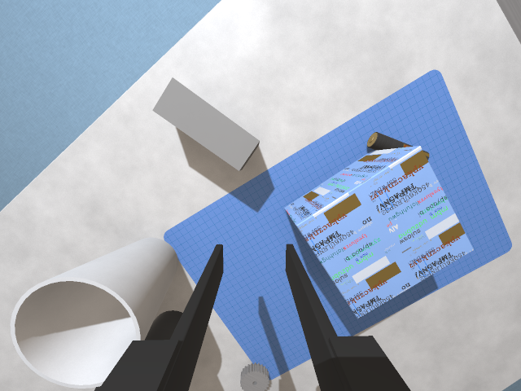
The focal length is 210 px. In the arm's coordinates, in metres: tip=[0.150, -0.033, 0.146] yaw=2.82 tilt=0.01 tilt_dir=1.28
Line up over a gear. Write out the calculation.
Gear: at (254, 378)
Spot straight below the gripper: (254, 224)
Gap right in the picture ≈ -0.001 m
Gap up in the picture ≈ -0.210 m
Picture right, in the arm's axes = (cos(yaw), sin(yaw)) = (cos(2.82), sin(2.82)) = (-0.949, 0.316)
Picture up, in the arm's axes = (-sin(yaw), cos(yaw)) = (-0.316, -0.949)
Move = gap right × picture right + gap up × picture up = -0.001 × (-0.949, 0.316) + (-0.210) × (-0.316, -0.949) = (0.067, 0.199) m
Goal = tip + move = (0.150, -0.033) + (0.067, 0.199) = (0.217, 0.166) m
Length of the move = √(0.067² + 0.199²) = 0.210 m
Lined up to begin with (within 0.02 m)? 0.210 ≥ 0.02, so no
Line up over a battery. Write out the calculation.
Battery: at (387, 142)
Spot straight below the gripper: (254, 224)
Gap right in the picture ≈ 0.146 m
Gap up in the picture ≈ 0.097 m
Picture right, in the arm's axes = (cos(yaw), sin(yaw)) = (cos(2.82), sin(2.82)) = (-0.949, 0.316)
Picture up, in the arm's axes = (-sin(yaw), cos(yaw)) = (-0.316, -0.949)
Move = gap right × picture right + gap up × picture up = 0.146 × (-0.949, 0.316) + 0.097 × (-0.316, -0.949) = (-0.169, -0.046) m
Goal = tip + move = (0.150, -0.033) + (-0.169, -0.046) = (-0.019, -0.079) m
Length of the move = √((-0.169)² + (-0.046)²) = 0.175 m
Lined up to begin with (within 0.02 m)? 0.175 ≥ 0.02, so no
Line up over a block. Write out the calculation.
Block: at (206, 125)
Spot straight below the gripper: (254, 224)
Gap right in the picture ≈ -0.044 m
Gap up in the picture ≈ 0.110 m
Picture right, in the arm's axes = (cos(yaw), sin(yaw)) = (cos(2.82), sin(2.82)) = (-0.949, 0.316)
Picture up, in the arm's axes = (-sin(yaw), cos(yaw)) = (-0.316, -0.949)
Move = gap right × picture right + gap up × picture up = -0.044 × (-0.949, 0.316) + 0.110 × (-0.316, -0.949) = (0.007, -0.118) m
Goal = tip + move = (0.150, -0.033) + (0.007, -0.118) = (0.157, -0.151) m
Length of the move = √(0.007² + (-0.118)²) = 0.118 m
Lined up to begin with (within 0.02 m)? 0.118 ≥ 0.02, so no
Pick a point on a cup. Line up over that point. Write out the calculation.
Cup: at (88, 317)
Spot straight below the gripper: (254, 224)
Gap right in the picture ≈ -0.157 m
Gap up in the picture ≈ -0.069 m
Picture right, in the arm's axes = (cos(yaw), sin(yaw)) = (cos(2.82), sin(2.82)) = (-0.949, 0.316)
Picture up, in the arm's axes = (-sin(yaw), cos(yaw)) = (-0.316, -0.949)
Move = gap right × picture right + gap up × picture up = -0.157 × (-0.949, 0.316) + (-0.069) × (-0.316, -0.949) = (0.171, 0.016) m
Goal = tip + move = (0.150, -0.033) + (0.171, 0.016) = (0.321, -0.017) m
Length of the move = √(0.171² + 0.016²) = 0.172 m
Lined up to begin with (within 0.02 m)? 0.172 ≥ 0.02, so no
